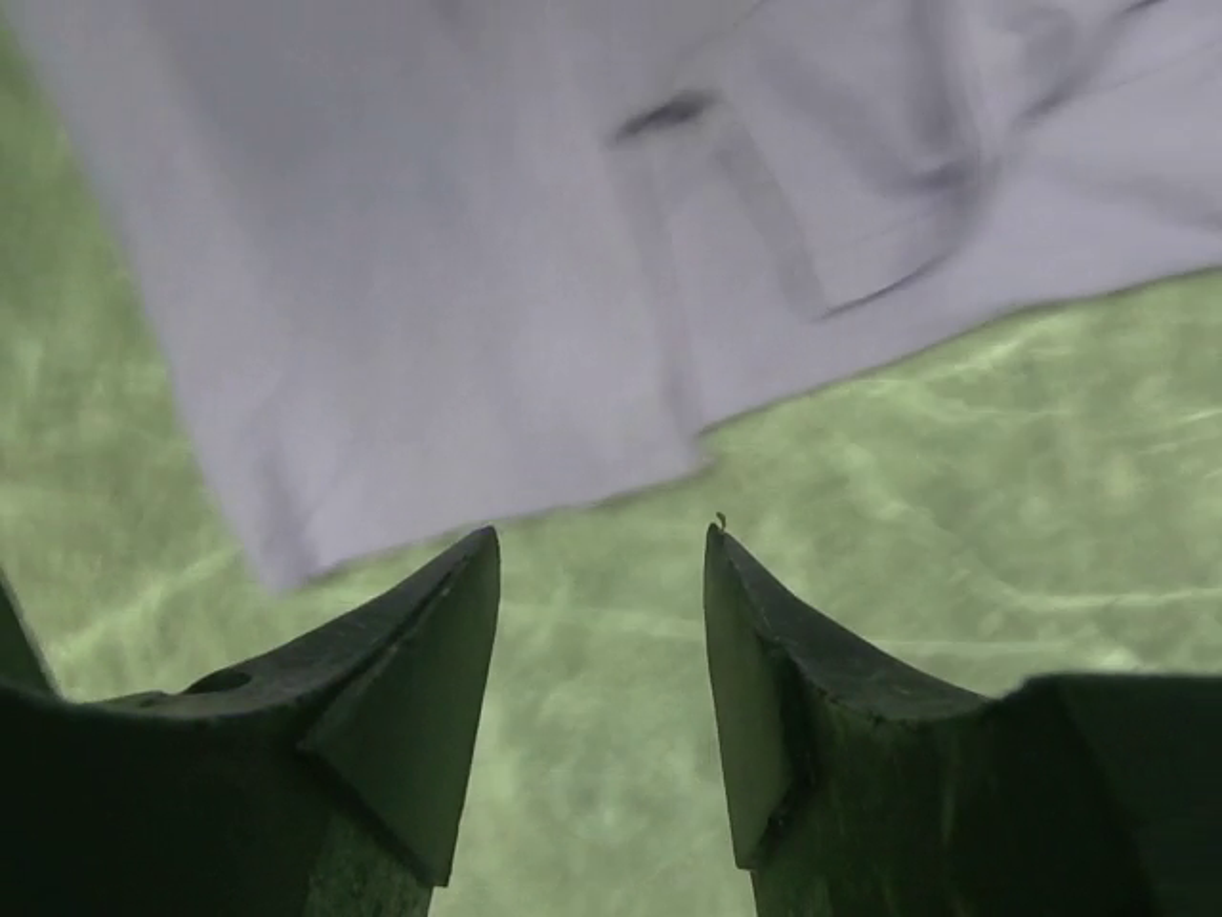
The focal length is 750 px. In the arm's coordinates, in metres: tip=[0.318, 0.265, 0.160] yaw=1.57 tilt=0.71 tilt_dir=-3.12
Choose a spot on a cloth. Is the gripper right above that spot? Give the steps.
Cloth: pixel (447, 304)
Spot straight below the gripper: (625, 440)
Offset right in the picture ≈ -0.068 m
Offset up in the picture ≈ 0.053 m
Picture right, in the arm's axes = (cos(yaw), sin(yaw)) = (cos(1.57), sin(1.57)) = (0.001, 1.000)
Picture up, in the arm's axes = (-sin(yaw), cos(yaw)) = (-1.000, 0.001)
Move = offset right × picture right + offset up × picture up = -0.068 × (0.001, 1.000) + 0.053 × (-1.000, 0.001) = (-0.053, -0.068) m
Goal = tip + move = (0.318, 0.265) + (-0.053, -0.068) = (0.265, 0.197) m
Length of the move = √((-0.053)² + (-0.068)²) = 0.086 m
Lined up (within 0.02 m)? 0.086 ≥ 0.02, so no
